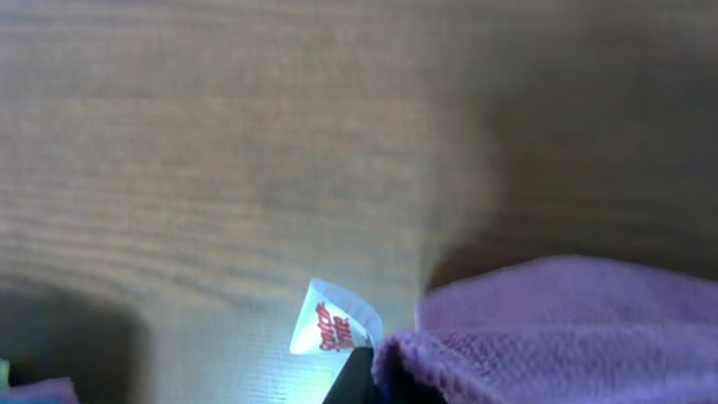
Tell me how far into the scene pixel 247,269 sits, measured from the camera. No need to be exact. Answer in a sentence. It's about 281 mm away.
distance pixel 614,268 and pixel 143,119
No need to be exact. Tell me briefly. Estimated: 320 mm.
distance camera pixel 41,315
No need to be exact. Tell me briefly. About 307 mm from the camera.
In terms of depth, which comes first from the camera: pixel 237,218 or pixel 403,385? Answer in a sentence. Pixel 403,385 is nearer the lens.
Find the distance between pixel 143,119 and the camera. No need to be exact. Tell me briefly. 304 mm or so.
